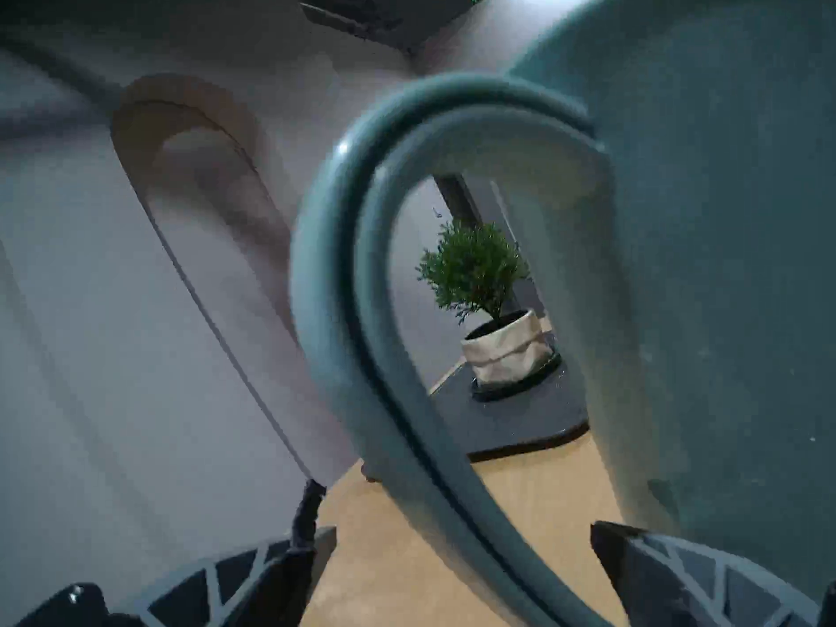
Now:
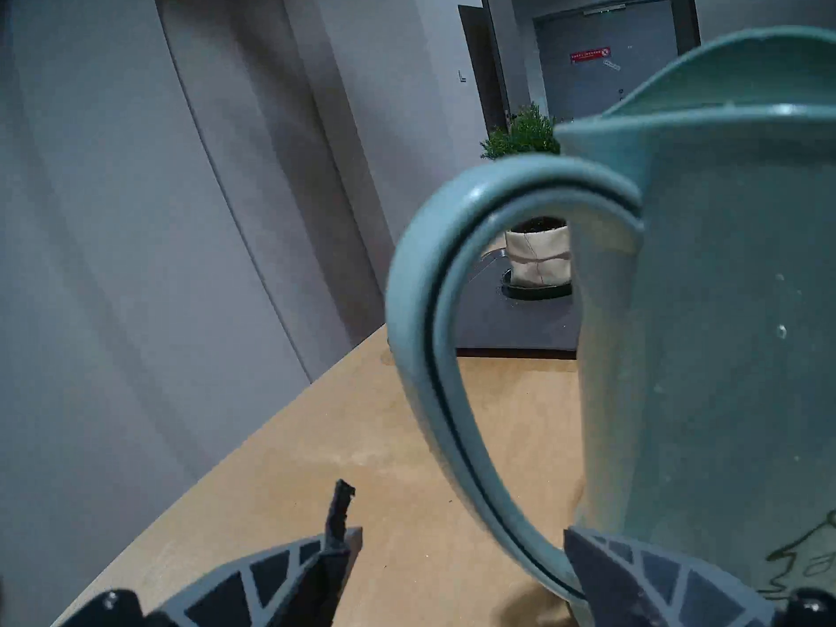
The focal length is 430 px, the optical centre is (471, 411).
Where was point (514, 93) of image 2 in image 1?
[487, 217]
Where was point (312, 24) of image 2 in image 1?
[288, 193]
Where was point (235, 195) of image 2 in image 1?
[244, 359]
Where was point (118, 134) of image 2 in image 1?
[121, 318]
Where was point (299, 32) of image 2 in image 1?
[278, 202]
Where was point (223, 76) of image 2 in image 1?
[216, 253]
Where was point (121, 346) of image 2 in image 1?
[148, 515]
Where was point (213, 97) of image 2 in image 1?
[210, 273]
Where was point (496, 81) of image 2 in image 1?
[469, 211]
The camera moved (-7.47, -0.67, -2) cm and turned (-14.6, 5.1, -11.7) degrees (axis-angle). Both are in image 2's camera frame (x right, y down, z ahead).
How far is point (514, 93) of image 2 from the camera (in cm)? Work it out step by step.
Match in image 1: (487, 217)
Lens distortion: too large to triangulate
Depth by eye ≈ 325.0 cm
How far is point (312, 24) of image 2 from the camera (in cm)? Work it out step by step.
Match in image 1: (288, 193)
Lens distortion: too large to triangulate
Depth by eye ≈ 153.0 cm
